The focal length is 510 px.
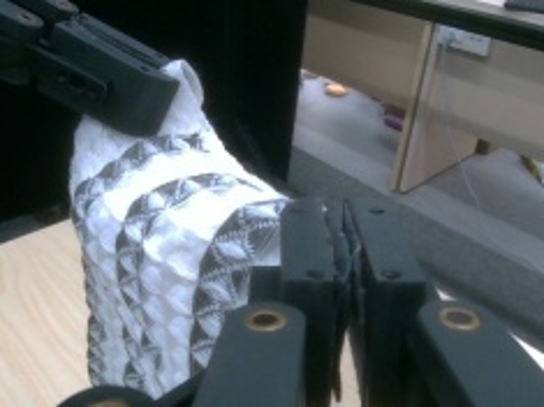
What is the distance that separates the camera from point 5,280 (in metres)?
0.53

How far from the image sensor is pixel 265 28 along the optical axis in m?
1.49

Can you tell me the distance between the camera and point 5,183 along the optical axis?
1.08 meters

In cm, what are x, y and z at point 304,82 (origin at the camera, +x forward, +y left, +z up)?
(278.5, -18.1, 67.3)

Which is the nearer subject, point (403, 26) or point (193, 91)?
point (193, 91)

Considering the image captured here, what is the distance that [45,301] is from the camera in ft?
1.66

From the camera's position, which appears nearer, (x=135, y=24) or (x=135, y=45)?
(x=135, y=45)

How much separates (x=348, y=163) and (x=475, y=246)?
0.63 m

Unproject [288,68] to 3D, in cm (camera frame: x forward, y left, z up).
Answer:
(154.8, -5.1, 41.7)

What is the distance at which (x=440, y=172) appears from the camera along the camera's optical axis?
2034mm

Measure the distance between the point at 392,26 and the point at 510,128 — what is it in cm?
51.1

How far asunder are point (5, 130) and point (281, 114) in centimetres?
84.4

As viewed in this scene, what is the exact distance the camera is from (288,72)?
1554mm

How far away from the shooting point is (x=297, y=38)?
4.902 feet

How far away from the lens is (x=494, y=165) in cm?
211.5

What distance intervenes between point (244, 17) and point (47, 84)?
1.41 m

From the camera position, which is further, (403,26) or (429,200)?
(429,200)
